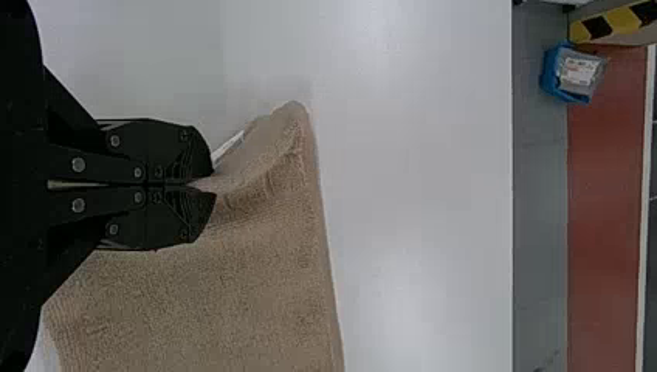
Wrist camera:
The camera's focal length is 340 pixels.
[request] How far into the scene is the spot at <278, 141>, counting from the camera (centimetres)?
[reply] Around 22.3 cm.
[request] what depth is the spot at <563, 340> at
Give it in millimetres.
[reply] The depth is 1926 mm.
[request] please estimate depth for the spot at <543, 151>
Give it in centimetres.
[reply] 169.4 cm, roughly.
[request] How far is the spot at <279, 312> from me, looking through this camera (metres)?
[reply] Depth: 0.251 m.
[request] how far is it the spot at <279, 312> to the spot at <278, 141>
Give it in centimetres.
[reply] Around 12.7 cm.
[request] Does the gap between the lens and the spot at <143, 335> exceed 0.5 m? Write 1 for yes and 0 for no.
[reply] 0
